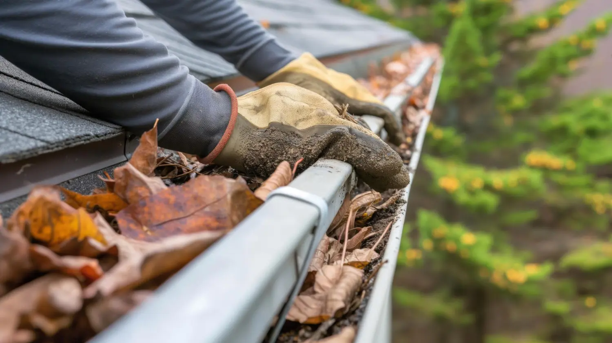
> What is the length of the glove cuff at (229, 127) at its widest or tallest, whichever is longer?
9.4 cm
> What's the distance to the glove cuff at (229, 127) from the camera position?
61.1 cm
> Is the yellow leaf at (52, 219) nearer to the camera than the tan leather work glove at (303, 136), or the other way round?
the yellow leaf
